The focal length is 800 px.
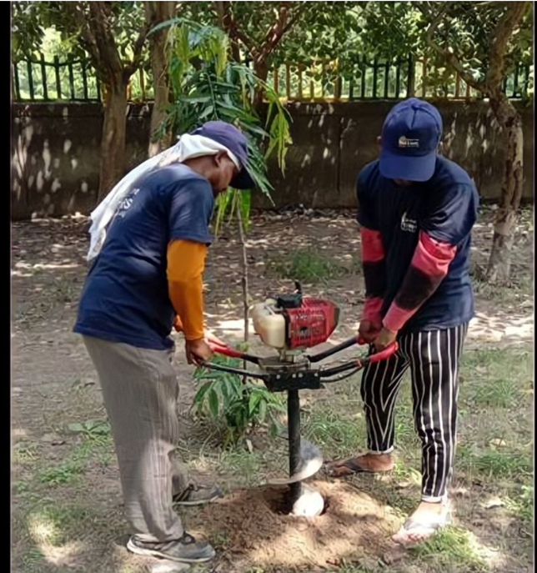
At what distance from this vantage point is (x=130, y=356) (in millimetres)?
2764

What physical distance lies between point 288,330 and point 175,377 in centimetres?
45

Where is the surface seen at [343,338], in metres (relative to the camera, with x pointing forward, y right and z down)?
(5.48, 0.51, 0.35)

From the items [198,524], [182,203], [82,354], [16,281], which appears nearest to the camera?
[182,203]

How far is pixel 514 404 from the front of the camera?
4363mm

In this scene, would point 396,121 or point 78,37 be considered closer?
point 396,121

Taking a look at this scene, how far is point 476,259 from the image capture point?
24.3 ft

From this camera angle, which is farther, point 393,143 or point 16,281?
point 16,281

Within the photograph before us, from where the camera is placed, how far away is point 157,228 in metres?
2.69

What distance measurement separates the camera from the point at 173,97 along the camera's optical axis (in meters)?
3.96

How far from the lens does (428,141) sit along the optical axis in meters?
2.76

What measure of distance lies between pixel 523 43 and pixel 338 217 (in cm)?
364

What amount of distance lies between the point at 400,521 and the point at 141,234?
5.14ft

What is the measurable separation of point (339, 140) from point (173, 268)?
7.60 metres

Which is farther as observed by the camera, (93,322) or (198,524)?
(198,524)

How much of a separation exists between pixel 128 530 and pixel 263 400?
0.91 metres

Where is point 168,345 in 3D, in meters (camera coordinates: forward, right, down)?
(2.87, -0.35, 0.21)

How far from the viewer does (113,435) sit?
2891mm

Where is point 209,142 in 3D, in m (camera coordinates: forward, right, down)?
(2.72, -0.20, -0.49)

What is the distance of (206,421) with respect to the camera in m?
4.03

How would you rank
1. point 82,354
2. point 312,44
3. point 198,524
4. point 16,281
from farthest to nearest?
1. point 312,44
2. point 16,281
3. point 82,354
4. point 198,524

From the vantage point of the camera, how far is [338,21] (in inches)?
339

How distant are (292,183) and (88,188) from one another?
8.06 ft
